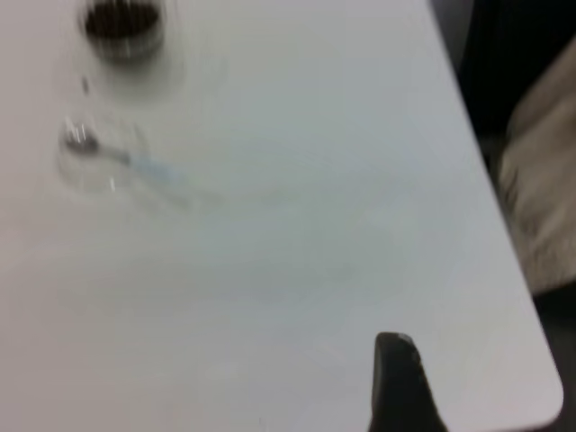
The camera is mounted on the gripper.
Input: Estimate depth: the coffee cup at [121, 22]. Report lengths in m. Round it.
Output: About 0.53 m.
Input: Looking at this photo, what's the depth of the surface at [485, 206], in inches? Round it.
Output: About 20 in.
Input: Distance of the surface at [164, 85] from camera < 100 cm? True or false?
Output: True.
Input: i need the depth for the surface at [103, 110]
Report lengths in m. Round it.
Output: About 0.55 m.
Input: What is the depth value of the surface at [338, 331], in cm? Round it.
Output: About 46 cm.
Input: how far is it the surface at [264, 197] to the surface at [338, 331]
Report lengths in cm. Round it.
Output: About 14 cm.
